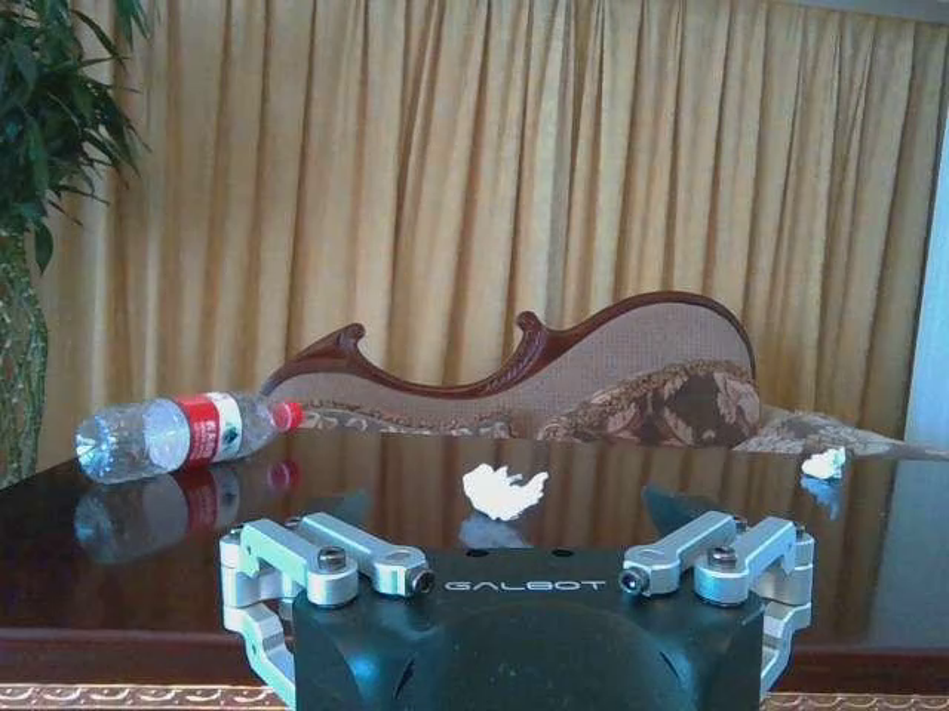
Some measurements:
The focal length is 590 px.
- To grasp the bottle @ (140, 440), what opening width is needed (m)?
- 0.059 m
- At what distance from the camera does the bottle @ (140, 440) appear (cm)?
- 45.9 cm
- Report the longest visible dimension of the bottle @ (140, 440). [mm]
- 204 mm
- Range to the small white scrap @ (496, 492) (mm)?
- 453 mm
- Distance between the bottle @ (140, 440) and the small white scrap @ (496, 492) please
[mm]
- 284 mm
